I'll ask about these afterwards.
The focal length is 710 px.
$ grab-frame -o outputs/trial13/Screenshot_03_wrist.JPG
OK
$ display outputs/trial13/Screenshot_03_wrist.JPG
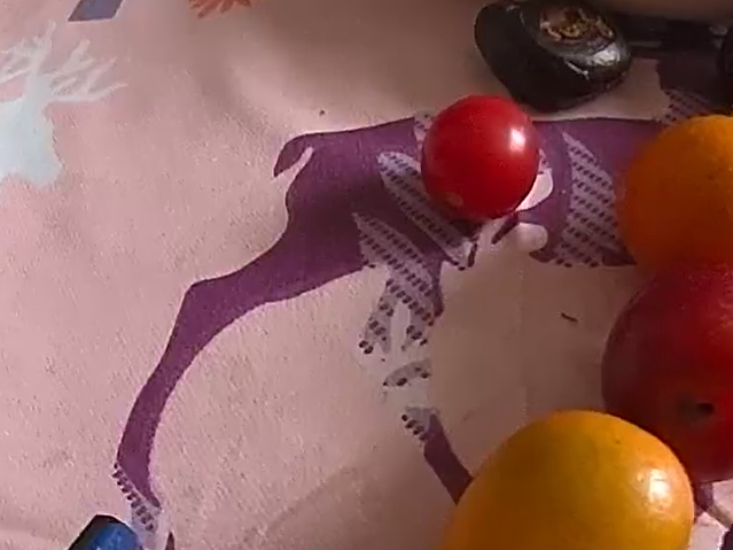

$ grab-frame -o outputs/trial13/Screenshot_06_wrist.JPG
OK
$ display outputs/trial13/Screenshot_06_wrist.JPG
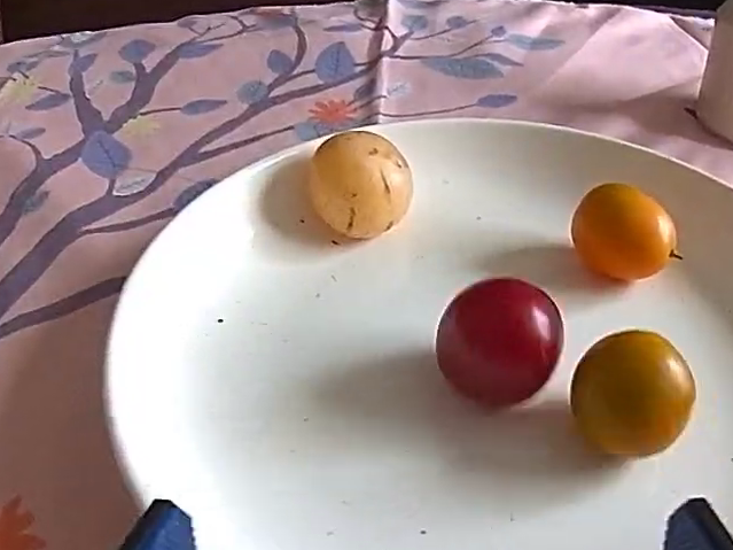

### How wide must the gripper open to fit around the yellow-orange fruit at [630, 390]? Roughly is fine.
4 centimetres

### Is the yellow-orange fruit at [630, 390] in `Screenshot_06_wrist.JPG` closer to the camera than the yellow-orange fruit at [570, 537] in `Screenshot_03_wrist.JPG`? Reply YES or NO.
NO

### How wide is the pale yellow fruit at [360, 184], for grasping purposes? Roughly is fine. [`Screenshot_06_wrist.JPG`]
4 centimetres

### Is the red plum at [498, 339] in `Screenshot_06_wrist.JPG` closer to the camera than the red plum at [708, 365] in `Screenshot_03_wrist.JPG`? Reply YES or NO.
NO

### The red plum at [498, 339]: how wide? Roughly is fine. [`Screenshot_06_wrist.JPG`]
4 centimetres

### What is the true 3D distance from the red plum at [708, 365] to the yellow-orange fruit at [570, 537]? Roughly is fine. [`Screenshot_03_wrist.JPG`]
4 centimetres

